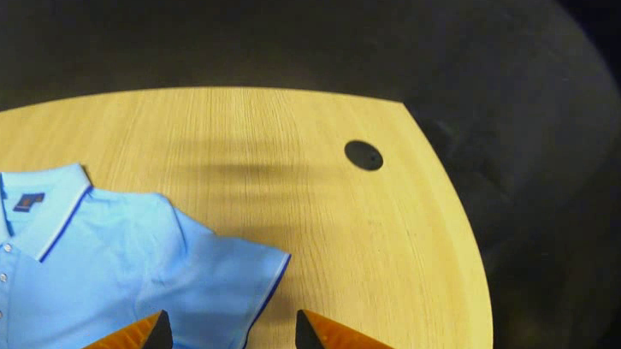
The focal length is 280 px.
Q1. Please tell me the depth of the wooden table at pixel column 363, row 244 as seen from the camera.
A1. 26.2 cm.

Q2. Tell me how far into the scene the light blue polo shirt at pixel column 47, row 269 sits, measured from the camera.
A2. 14.0 cm.

Q3. For the spot at column 335, row 303 and the spot at column 247, row 143, which is farther from the camera?
A3. The spot at column 247, row 143.

Q4. Work out how far the spot at column 338, row 146 is from the camera's viewpoint.
A4. 34.8 cm.

Q5. Would you say the spot at column 231, row 142 lies more than 20 cm from where the camera is?
A5. Yes.

Q6. Out of the spot at column 364, row 341 and the spot at column 443, row 309, which one is the farther away?
A6. The spot at column 443, row 309.

